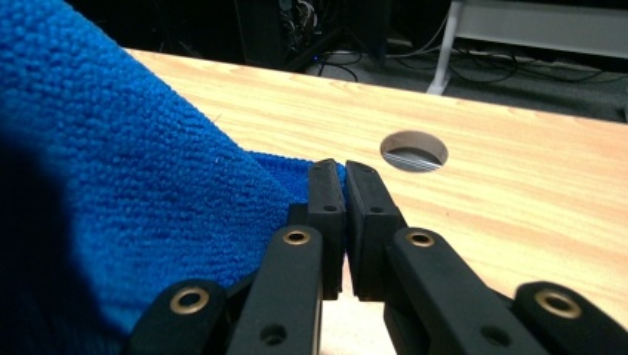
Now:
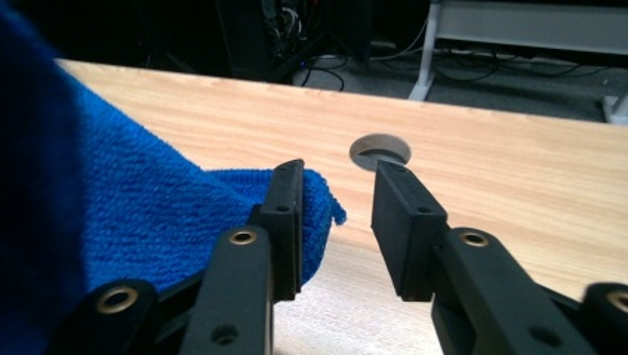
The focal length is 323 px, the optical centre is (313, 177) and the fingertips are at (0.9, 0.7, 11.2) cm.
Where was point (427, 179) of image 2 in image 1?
[466, 182]
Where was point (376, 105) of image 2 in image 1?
[408, 100]
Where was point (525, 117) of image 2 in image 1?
[571, 119]
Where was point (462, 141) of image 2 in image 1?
[504, 142]
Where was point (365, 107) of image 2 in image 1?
[395, 101]
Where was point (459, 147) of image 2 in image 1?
[501, 148]
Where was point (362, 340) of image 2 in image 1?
out of view
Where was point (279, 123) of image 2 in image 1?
[302, 114]
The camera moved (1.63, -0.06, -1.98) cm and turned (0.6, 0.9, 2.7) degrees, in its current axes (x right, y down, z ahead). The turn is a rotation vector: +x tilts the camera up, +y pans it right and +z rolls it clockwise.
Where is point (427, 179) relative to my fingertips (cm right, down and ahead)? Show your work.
In image 1: (466, 182)
Lens distortion: small
Without the rotation = (466, 182) rotated by (-0.6, -0.9, -2.7) degrees = (460, 178)
Disparity in x = 460 − 427 = 33 px
Pixels from centre = 460 − 313 = 147 px
Depth = (focal length × move right − pixels from centre × move ahead) / disparity = (323 × 1.63 − 147 × (-1.98)) / 33 = (526.49 − (-291.06)) / 33 = 817.55 / 33 = 24.8 cm
Right of the camera = (x − centre x) × depth / focal length = (427 − 313) × 24.8 / 323 = 8.8 cm
Down from the camera = (y − centre y) × depth / focal length = (179 − 177) × 24.8 / 323 = 0.2 cm
From the fingertips = (right, down, depth) − fingertips = (8.8, 0.2, 24.8) − (0.9, 0.7, 11.2) = (7.9, -0.5, 13.6) cm
If I closed now, would that point be between the fingertips? no
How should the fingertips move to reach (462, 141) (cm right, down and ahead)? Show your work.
In image 1: (504, 142)
Lens distortion: small
Without the rotation = (504, 142) rotated by (-0.6, -0.9, -2.7) degrees = (495, 137)
Disparity in x = 495 − 462 = 33 px
Pixels from centre = 495 − 313 = 182 px
Depth = (focal length × move right − pixels from centre × move ahead) / disparity = (323 × 1.63 − 182 × (-1.98)) / 33 = (526.49 − (-360.36)) / 33 = 886.85 / 33 = 26.9 cm
Right of the camera = (x − centre x) × depth / focal length = (462 − 313) × 26.9 / 323 = 12.4 cm
Down from the camera = (y − centre y) × depth / focal length = (141 − 177) × 26.9 / 323 = -3.0 cm
From the fingertips = (right, down, depth) − fingertips = (12.4, -3.0, 26.9) − (0.9, 0.7, 11.2) = (11.5, -3.7, 15.7) cm
If I closed now, would that point be between the fingertips? no
